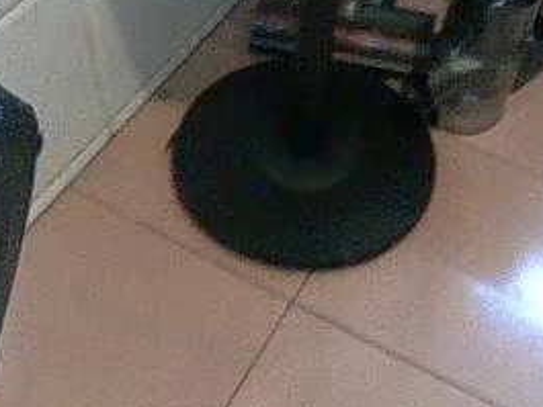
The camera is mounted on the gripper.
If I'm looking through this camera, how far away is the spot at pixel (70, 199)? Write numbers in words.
Eighty-nine centimetres.
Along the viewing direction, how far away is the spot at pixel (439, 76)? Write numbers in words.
Eighty-eight centimetres.
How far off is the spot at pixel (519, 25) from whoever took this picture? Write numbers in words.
Eighty-three centimetres.
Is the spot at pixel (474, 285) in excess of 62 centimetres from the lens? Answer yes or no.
Yes.
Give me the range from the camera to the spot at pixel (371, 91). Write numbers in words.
Ninety-four centimetres.
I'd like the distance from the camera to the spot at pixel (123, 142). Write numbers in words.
Ninety-three centimetres.
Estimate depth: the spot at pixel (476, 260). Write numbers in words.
Eighty-six centimetres.
